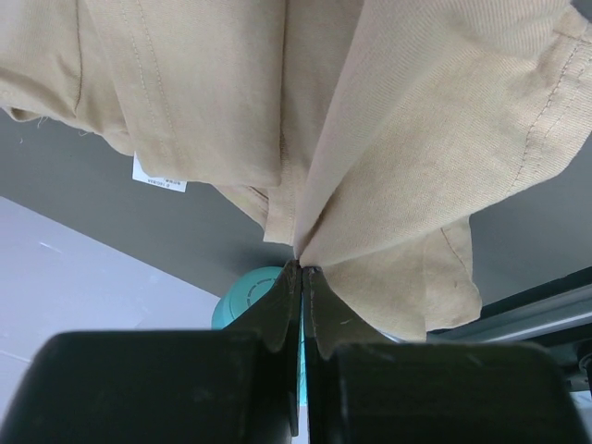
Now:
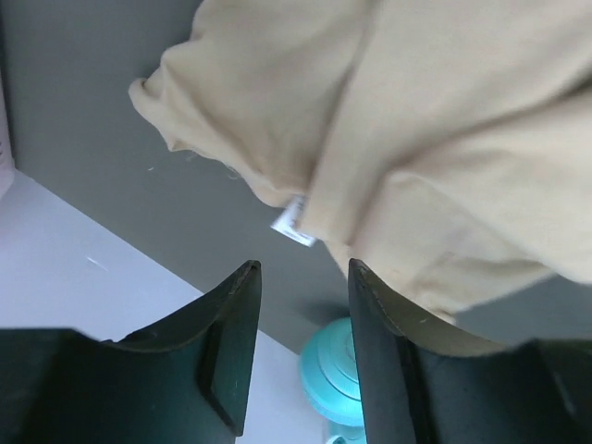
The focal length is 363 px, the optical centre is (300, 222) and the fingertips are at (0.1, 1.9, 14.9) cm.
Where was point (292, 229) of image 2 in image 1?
[150, 176]
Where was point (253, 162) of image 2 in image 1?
[63, 106]
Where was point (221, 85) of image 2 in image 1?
out of view
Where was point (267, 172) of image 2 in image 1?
[81, 114]
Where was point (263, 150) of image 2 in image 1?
[66, 90]
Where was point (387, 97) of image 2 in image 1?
out of view
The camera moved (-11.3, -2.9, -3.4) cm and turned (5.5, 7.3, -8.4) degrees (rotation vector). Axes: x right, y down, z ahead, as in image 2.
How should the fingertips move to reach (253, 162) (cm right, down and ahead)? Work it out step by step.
Same point in image 1: (63, 106)
Lens distortion: small
With the camera's turn undone = (63, 106) rotated by (-5.5, -7.3, 8.4) degrees = (19, 96)
Disparity in x = 19 − 253 = -234 px
Pixels from centre = 19 − 300 = -281 px
Depth = (focal length × move right − pixels from centre × move ahead) / disparity = (363 × (-11.3) − (-281) × (-3.4)) / (-234) = (-4101.9 − 955.4) / (-234) = -5057.3 / (-234) = 21.6 cm
Right of the camera = (x − centre x) × depth / focal length = (253 − 300) × 21.6 / 363 = -2.8 cm
Down from the camera = (y − centre y) × depth / focal length = (162 − 222) × 21.6 / 363 = -3.6 cm
From the fingertips = (right, down, depth) − fingertips = (-2.8, -3.6, 21.6) − (0.1, 1.9, 14.9) = (-2.9, -5.5, 6.7) cm
Between the fingers? no
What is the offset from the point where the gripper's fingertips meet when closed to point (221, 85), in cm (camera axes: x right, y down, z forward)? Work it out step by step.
Same point in image 1: out of view, so can't triangulate
Estimated depth ≈ 18.9 cm
Right of the camera = (x − centre x) × depth / focal length = (221 − 300) × 18.9 / 363 = -4.1 cm
Down from the camera = (y − centre y) × depth / focal length = (85 − 222) × 18.9 / 363 = -7.1 cm
From the fingertips = (right, down, depth) − fingertips = (-4.1, -7.1, 18.9) − (0.1, 1.9, 14.9) = (-4.2, -9.0, 4.0) cm
Between the fingers? no
